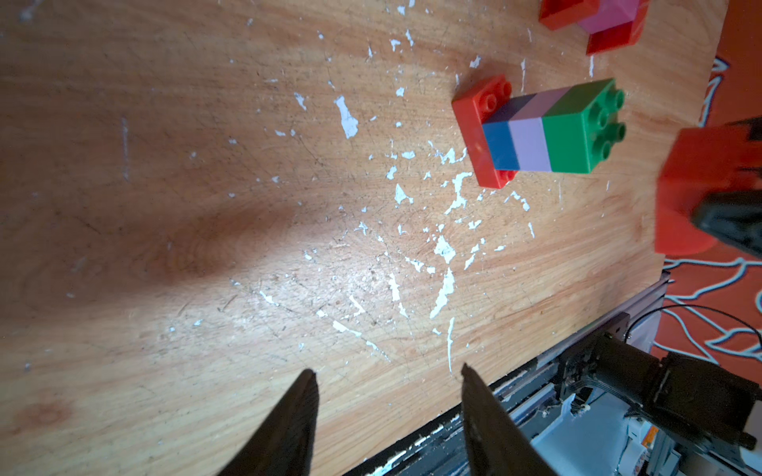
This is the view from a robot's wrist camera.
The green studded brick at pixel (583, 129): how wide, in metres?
About 0.036 m, judging by the image.
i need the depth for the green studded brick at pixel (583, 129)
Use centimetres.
Estimated at 12.6 cm.
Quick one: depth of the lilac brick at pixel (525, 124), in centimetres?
Maybe 14.8 cm.
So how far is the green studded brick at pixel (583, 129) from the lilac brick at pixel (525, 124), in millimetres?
Best guess: 29 mm.
